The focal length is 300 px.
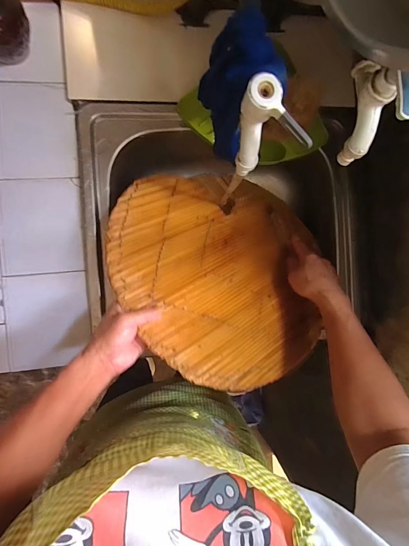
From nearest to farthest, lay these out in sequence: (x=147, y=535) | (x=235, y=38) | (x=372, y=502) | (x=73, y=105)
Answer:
(x=147, y=535)
(x=372, y=502)
(x=235, y=38)
(x=73, y=105)

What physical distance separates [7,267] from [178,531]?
45.7cm

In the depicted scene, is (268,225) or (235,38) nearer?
(235,38)

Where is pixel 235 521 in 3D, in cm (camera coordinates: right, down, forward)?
(2.1, 16.5, 20.0)

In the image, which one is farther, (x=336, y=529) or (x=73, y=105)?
(x=73, y=105)

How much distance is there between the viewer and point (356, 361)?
362 mm

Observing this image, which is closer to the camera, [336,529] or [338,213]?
[336,529]

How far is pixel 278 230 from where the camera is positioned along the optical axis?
1.814 feet

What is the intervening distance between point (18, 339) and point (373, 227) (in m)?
0.64

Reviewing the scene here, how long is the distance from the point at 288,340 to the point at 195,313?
0.17 metres

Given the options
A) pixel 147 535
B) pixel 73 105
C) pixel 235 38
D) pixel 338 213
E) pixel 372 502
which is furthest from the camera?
pixel 338 213

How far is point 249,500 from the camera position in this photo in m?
0.21

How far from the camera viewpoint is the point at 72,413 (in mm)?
355

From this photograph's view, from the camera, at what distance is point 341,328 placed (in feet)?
1.29

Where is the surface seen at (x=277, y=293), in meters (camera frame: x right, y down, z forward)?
(0.126, 0.036, 0.510)

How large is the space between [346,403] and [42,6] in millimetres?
723

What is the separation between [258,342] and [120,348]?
0.21m

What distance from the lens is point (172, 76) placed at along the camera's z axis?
509 millimetres

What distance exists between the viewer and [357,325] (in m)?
0.39

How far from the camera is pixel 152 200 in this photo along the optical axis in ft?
1.60

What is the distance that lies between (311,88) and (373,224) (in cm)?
25.9

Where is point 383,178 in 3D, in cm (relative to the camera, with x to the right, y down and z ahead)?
(32.5, -17.1, 53.1)

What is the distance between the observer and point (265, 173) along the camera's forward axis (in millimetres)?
659
